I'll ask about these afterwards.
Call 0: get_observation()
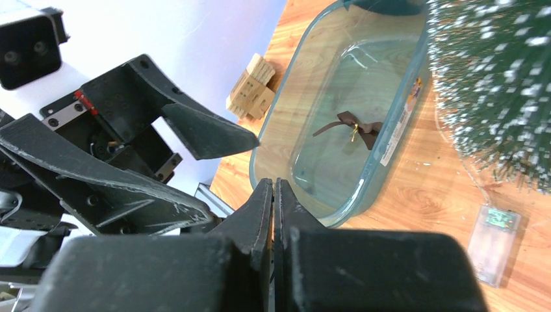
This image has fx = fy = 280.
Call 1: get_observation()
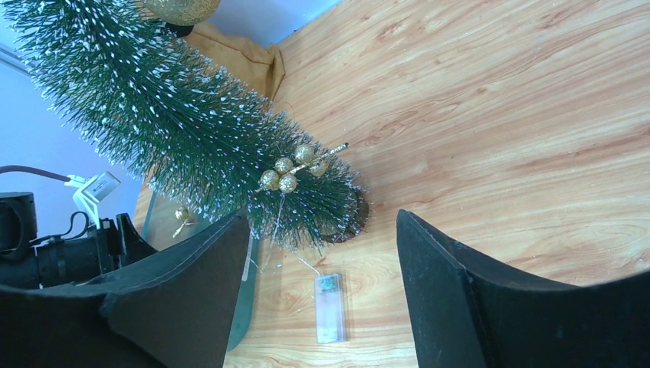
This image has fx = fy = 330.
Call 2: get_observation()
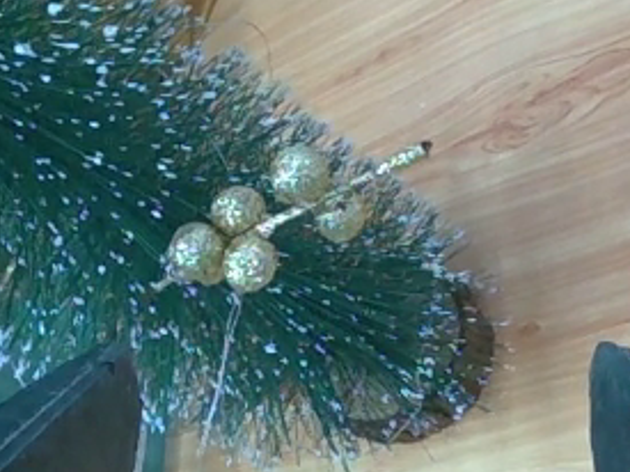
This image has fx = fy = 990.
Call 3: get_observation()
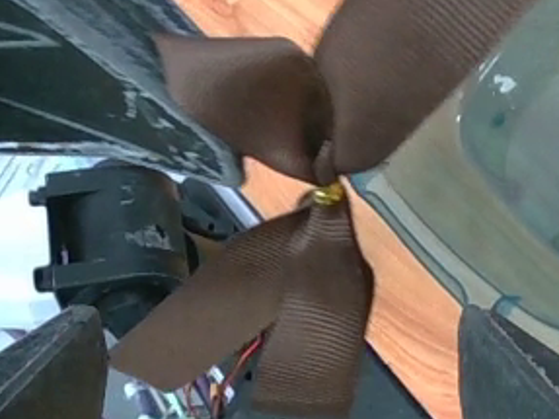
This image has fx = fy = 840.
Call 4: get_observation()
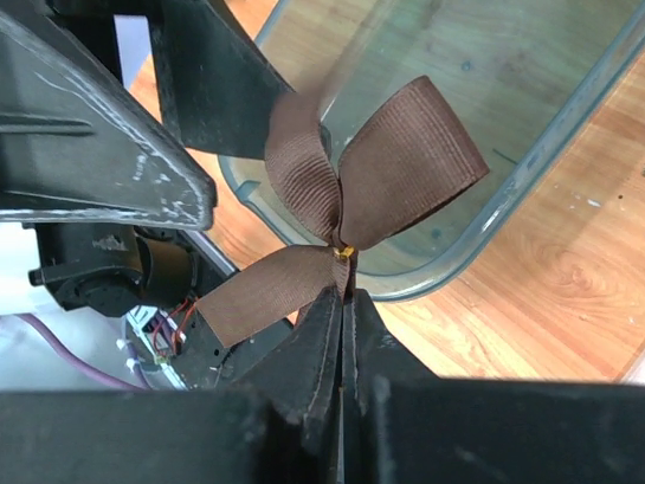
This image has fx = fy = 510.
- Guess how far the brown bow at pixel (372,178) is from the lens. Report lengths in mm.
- I'd estimate 117 mm.
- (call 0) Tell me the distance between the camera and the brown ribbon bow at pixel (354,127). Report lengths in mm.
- Its depth is about 457 mm.
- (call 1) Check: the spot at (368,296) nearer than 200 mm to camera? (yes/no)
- no
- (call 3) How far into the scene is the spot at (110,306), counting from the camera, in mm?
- The spot at (110,306) sits about 413 mm away.
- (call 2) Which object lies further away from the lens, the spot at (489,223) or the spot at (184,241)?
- The spot at (489,223) is further.
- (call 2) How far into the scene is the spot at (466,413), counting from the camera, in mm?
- I'd say 411 mm.
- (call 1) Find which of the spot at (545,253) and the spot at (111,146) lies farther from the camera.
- Probably the spot at (545,253).
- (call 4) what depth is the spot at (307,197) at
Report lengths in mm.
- It's 117 mm away.
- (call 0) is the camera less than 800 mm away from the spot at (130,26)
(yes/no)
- yes
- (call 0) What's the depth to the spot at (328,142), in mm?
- Around 504 mm.
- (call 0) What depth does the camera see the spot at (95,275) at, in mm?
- 31 mm, roughly.
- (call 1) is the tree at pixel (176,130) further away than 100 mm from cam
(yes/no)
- yes
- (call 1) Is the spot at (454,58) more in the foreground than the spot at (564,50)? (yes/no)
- no
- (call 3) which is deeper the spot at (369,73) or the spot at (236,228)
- The more distant is the spot at (236,228).
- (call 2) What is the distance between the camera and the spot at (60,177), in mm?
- Its depth is about 218 mm.
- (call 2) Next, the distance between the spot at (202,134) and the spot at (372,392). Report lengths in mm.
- Roughly 140 mm in a straight line.
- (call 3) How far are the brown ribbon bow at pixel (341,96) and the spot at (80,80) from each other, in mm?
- Just about 51 mm.
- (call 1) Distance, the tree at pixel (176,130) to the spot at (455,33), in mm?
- Close to 407 mm.
